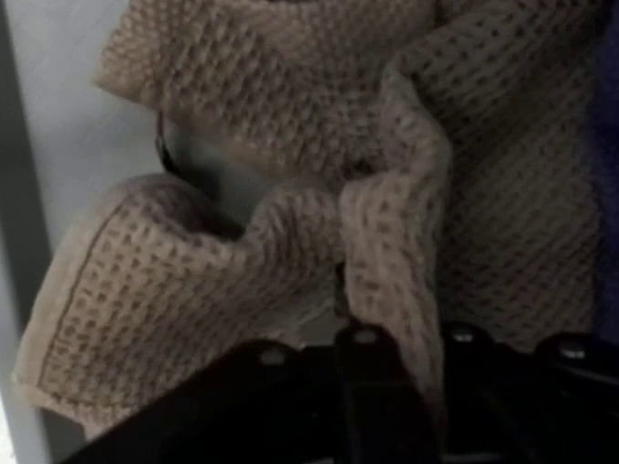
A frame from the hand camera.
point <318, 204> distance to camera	16.2 centimetres.
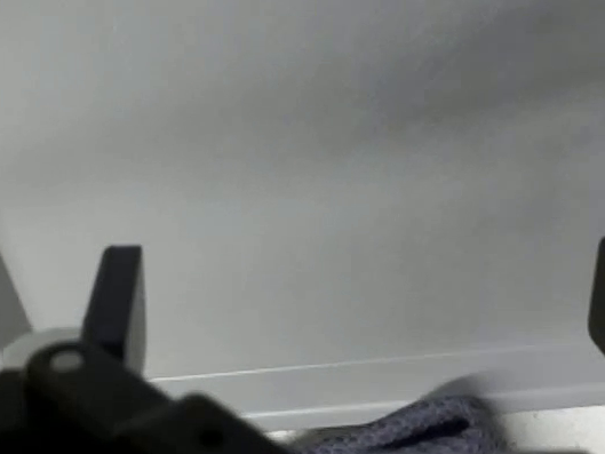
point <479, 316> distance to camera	33.2 centimetres.
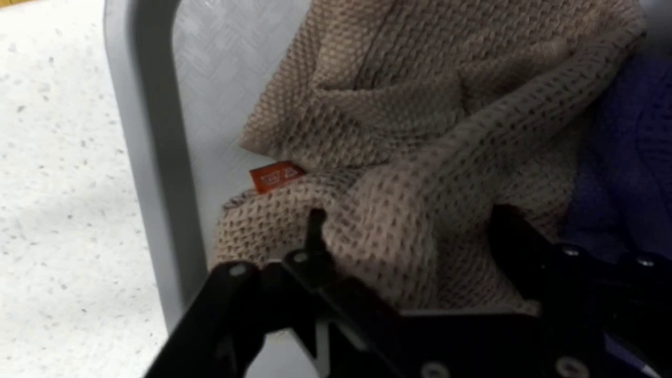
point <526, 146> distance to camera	14.3 centimetres.
